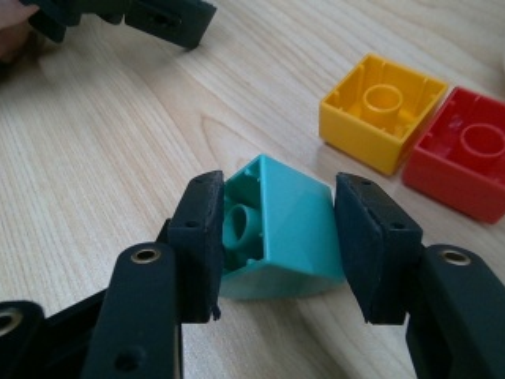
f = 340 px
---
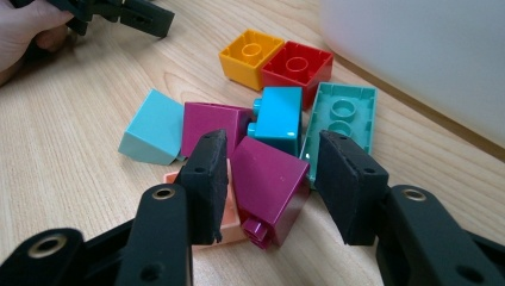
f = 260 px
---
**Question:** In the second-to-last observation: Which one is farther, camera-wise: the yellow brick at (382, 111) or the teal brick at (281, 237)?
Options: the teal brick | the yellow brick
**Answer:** the yellow brick

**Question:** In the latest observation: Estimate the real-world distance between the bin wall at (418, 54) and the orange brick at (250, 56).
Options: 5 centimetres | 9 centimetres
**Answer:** 9 centimetres

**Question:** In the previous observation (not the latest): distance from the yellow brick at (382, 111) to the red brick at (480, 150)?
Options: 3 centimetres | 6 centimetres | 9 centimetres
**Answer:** 3 centimetres

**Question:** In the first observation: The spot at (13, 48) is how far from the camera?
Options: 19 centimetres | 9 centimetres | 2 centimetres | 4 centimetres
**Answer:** 19 centimetres

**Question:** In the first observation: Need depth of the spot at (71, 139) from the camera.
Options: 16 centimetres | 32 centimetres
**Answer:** 16 centimetres

